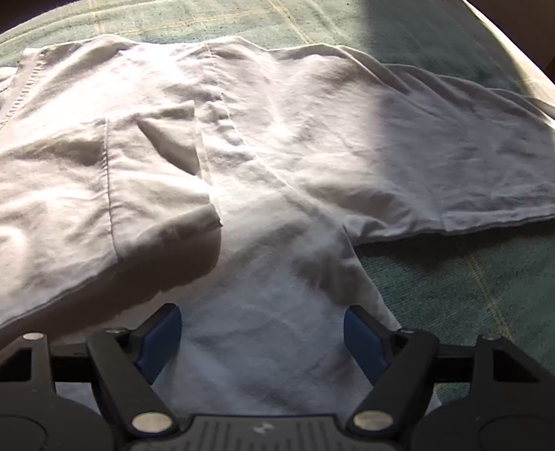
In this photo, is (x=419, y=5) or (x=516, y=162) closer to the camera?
(x=516, y=162)

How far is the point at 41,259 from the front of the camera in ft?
0.487

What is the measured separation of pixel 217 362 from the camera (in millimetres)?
151

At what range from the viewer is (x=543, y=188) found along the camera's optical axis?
0.791 feet

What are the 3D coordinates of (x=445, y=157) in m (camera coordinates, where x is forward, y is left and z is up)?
(0.236, -0.116, 0.046)

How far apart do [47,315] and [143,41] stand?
21.2 centimetres

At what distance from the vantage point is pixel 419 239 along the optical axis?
0.663ft

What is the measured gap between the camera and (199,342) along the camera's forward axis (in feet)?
0.504

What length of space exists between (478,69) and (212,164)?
27.6cm

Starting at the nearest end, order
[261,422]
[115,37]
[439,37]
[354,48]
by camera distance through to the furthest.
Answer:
[261,422] → [115,37] → [354,48] → [439,37]

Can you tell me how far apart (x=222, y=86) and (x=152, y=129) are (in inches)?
2.31

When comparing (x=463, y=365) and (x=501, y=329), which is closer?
(x=463, y=365)

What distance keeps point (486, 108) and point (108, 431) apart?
0.331 meters

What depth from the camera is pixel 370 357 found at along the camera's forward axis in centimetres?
11.8

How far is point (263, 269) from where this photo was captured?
17.2 cm

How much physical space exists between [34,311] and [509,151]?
330mm

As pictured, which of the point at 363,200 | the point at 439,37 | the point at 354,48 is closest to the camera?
the point at 363,200

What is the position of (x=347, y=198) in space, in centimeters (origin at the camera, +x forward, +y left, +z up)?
(20.3, -3.8, 1.5)

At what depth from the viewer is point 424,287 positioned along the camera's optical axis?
18.9 cm

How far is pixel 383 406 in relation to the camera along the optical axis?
65mm

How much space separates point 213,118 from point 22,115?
128 mm

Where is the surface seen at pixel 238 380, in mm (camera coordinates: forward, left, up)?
(149, 16, -65)

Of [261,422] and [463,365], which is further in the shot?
[463,365]
